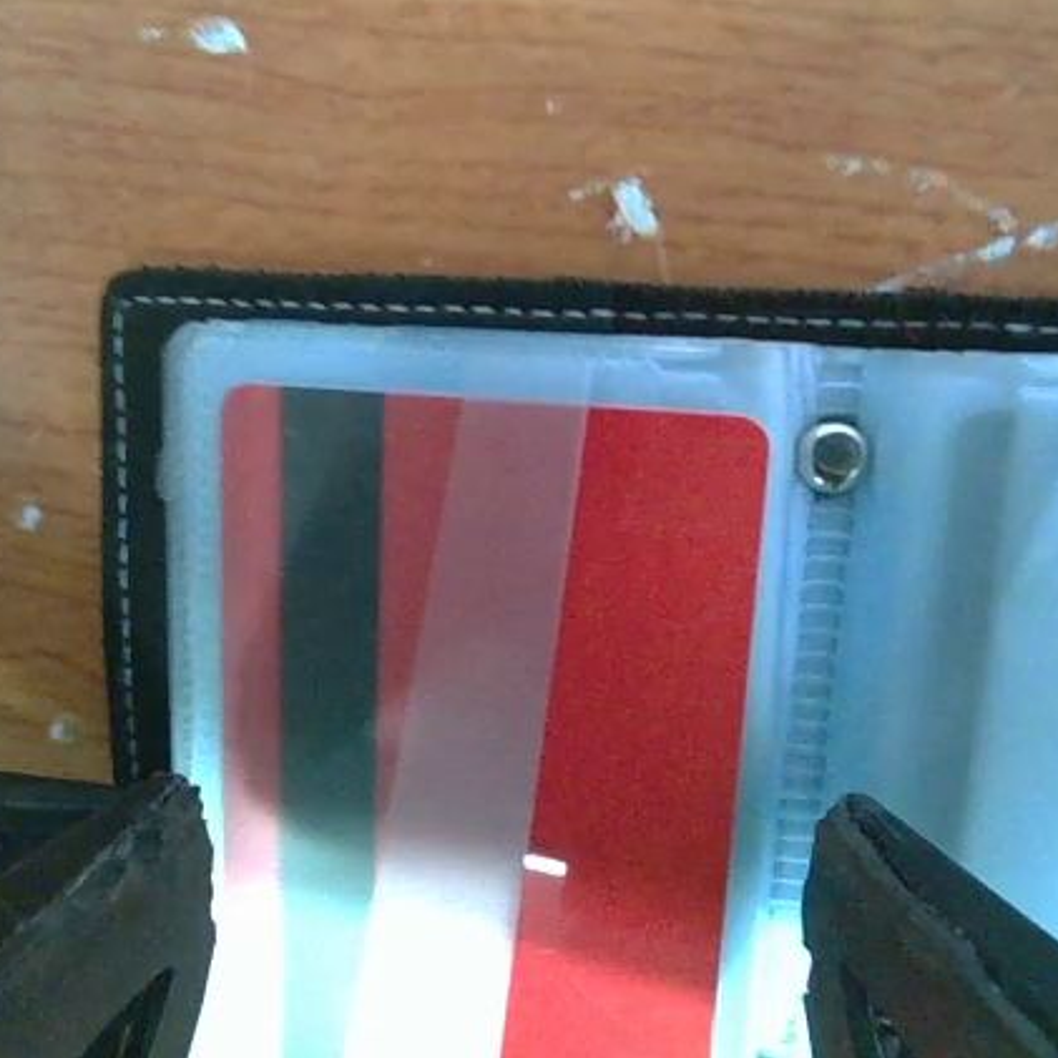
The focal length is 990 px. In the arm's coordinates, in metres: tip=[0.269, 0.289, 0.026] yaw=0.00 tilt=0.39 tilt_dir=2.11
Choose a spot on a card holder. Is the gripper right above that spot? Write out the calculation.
Card holder: at (523, 596)
Spot straight below the gripper: (526, 812)
Offset right in the image ≈ 0.000 m
Offset up in the image ≈ 0.023 m
Image right, in the arm's axes = (cos(yaw), sin(yaw)) = (cos(0.00), sin(0.00)) = (1.000, 0.000)
Image up, in the arm's axes = (-sin(yaw), cos(yaw)) = (0.000, 1.000)
Move = offset right × image right + offset up × image up = 0.000 × (1.000, 0.000) + 0.023 × (0.000, 1.000) = (0.000, 0.023) m
Goal = tip + move = (0.269, 0.289) + (0.000, 0.023) = (0.269, 0.312) m
Length of the move = √(0.000² + 0.023²) = 0.023 m
Lined up (within 0.02 m)? 0.023 ≥ 0.02, so no
